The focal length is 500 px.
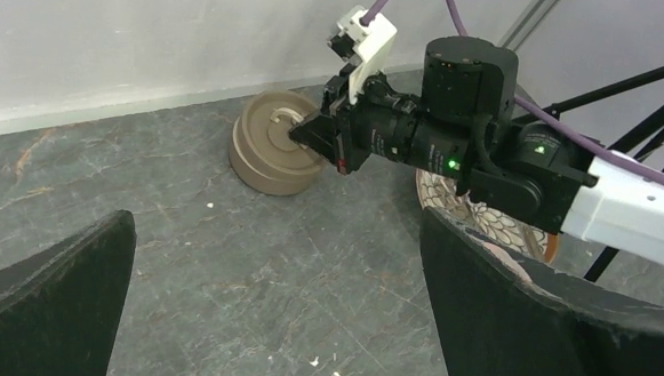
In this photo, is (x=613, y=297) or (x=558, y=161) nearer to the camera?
(x=613, y=297)

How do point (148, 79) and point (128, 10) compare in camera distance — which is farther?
point (148, 79)

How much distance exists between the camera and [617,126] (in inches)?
33.59

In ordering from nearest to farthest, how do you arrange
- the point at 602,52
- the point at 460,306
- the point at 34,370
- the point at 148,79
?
the point at 34,370 < the point at 460,306 < the point at 148,79 < the point at 602,52

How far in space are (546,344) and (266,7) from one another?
1.904 ft

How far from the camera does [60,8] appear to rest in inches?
17.95

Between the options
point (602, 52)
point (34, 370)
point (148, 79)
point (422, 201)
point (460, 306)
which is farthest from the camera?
point (602, 52)

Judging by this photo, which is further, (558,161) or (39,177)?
(39,177)

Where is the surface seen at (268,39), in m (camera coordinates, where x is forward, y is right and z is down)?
(0.641, -0.086, -0.197)

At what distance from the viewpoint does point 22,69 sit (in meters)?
0.488

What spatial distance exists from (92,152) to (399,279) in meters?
0.386

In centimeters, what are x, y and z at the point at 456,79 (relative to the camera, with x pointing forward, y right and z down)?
(38.9, 9.5, -8.4)

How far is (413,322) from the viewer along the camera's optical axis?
0.573m

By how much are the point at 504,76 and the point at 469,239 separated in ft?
0.962

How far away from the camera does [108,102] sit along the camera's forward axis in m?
0.580

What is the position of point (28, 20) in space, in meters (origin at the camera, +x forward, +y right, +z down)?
(0.448, -0.299, -0.165)

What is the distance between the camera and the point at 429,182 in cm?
66.9

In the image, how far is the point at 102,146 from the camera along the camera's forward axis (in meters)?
0.546

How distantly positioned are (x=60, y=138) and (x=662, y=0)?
85.9cm

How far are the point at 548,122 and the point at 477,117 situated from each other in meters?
0.069

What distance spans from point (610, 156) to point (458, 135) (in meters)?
0.112

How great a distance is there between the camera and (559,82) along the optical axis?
0.916m

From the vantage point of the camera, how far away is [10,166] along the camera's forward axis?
494 millimetres
